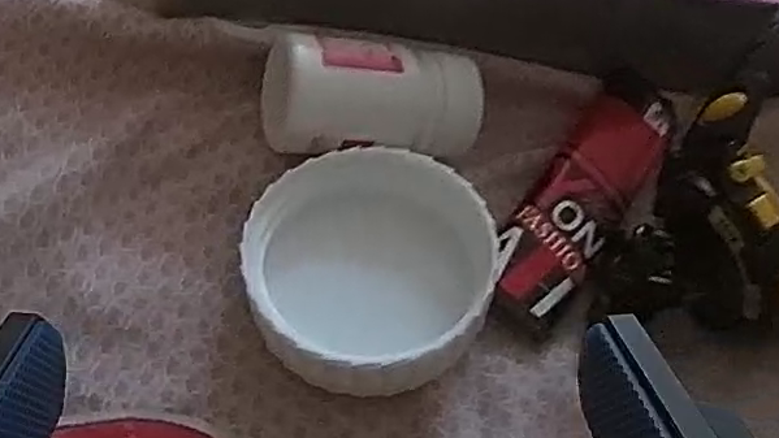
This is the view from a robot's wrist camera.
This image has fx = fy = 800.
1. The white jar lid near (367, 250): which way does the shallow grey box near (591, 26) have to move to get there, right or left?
left
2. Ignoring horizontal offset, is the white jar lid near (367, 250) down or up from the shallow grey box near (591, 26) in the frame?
down
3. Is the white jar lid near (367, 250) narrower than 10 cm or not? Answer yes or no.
yes
